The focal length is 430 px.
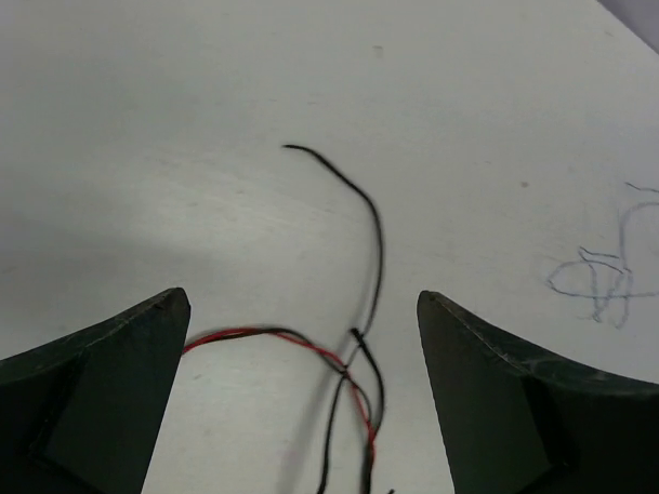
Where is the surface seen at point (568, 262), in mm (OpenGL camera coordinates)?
(266, -17, -477)

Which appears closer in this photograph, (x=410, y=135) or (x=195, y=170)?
(x=195, y=170)

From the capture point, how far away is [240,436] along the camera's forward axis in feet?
1.058

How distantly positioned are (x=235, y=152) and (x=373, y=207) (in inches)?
4.83

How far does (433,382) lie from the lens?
0.437 feet

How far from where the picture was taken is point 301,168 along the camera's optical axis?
327mm

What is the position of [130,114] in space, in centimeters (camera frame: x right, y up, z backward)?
(-12.9, 8.6, -27.1)

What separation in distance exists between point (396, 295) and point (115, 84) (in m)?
0.268

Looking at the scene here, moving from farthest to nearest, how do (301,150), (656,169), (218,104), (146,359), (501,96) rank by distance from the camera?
(656,169), (501,96), (301,150), (218,104), (146,359)

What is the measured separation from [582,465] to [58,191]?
290mm

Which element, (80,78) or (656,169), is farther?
(656,169)

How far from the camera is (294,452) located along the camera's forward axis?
0.344 meters

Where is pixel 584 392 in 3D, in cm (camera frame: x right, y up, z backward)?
(3.7, -2.1, -6.1)

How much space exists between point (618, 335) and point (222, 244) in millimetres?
504

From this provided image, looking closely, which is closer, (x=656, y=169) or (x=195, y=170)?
(x=195, y=170)

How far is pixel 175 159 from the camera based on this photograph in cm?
28.6

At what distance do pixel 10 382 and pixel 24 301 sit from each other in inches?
9.04

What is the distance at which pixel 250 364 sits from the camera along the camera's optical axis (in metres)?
0.322

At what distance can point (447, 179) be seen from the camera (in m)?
0.391

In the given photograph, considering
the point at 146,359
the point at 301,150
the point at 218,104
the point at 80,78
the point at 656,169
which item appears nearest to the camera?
the point at 146,359

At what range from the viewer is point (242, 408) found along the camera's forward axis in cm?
32.2

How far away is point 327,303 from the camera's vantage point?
34.7cm

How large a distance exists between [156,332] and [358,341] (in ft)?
0.845
